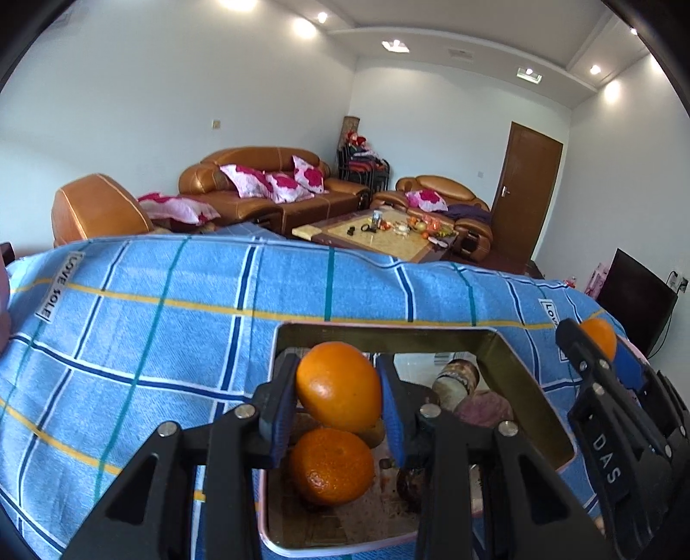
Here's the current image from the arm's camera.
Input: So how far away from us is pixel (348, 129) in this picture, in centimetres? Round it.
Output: 370cm
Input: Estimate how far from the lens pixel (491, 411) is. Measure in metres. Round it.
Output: 0.13m
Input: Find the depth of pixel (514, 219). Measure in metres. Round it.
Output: 3.23m
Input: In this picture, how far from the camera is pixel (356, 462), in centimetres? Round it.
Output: 11cm
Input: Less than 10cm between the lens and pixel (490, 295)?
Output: No
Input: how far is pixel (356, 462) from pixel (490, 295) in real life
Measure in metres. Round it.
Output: 0.24m
